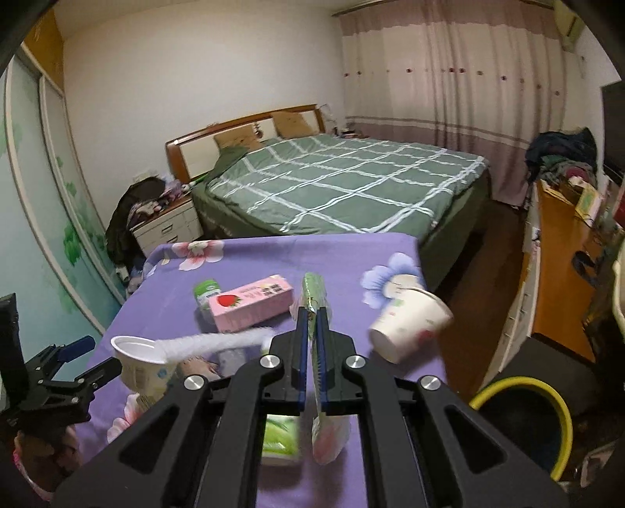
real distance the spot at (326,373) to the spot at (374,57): 12 feet
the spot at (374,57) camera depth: 7 feet
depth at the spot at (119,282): 5 feet
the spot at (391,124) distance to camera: 9 feet
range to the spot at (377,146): 7 feet
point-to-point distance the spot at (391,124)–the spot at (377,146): 3 feet
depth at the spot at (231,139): 7 feet
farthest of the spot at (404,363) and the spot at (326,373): the spot at (404,363)
